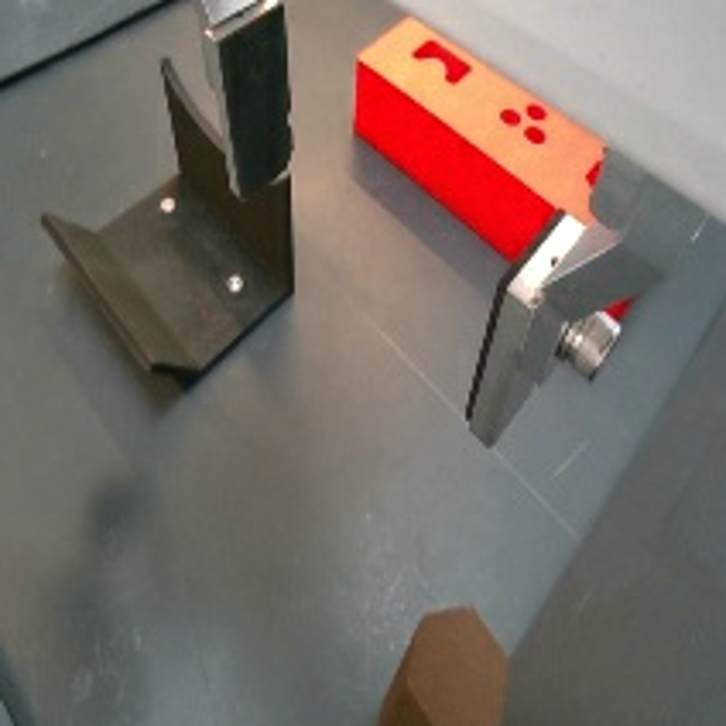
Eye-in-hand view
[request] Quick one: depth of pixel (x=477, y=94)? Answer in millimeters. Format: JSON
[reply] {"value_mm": 389}
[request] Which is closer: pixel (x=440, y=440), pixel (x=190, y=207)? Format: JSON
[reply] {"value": "pixel (x=440, y=440)"}
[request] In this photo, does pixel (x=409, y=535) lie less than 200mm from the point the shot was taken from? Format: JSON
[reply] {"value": false}
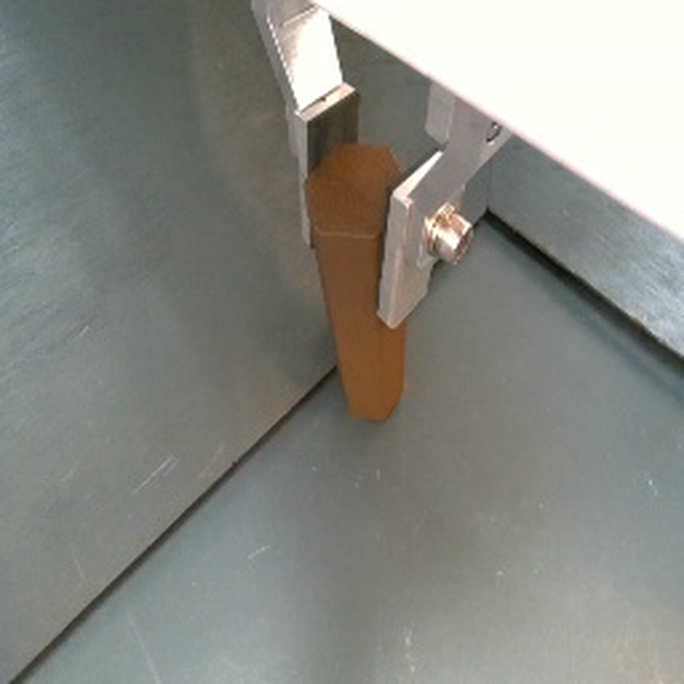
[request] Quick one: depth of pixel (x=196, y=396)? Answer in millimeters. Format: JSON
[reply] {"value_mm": 177}
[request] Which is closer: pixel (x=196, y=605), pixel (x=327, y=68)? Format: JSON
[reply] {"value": "pixel (x=327, y=68)"}
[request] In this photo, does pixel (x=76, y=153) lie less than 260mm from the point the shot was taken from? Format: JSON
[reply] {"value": true}
